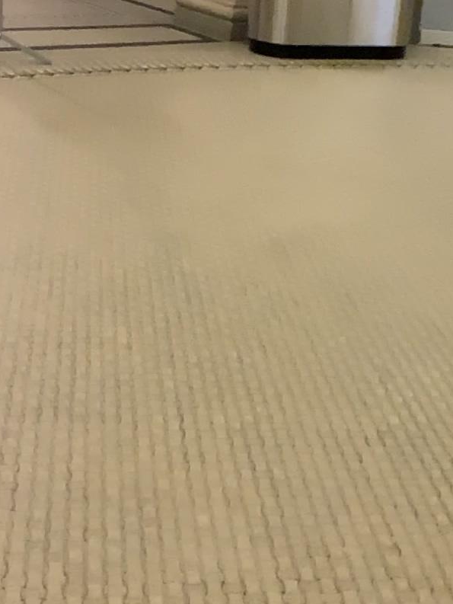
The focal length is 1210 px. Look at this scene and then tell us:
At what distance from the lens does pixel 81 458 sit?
2.93 meters

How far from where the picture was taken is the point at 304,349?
3594 mm

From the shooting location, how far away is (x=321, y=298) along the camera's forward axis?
396 cm

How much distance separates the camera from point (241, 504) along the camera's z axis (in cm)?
279

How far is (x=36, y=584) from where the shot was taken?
247 cm

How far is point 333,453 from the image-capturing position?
3.04 meters

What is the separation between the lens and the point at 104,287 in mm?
3928
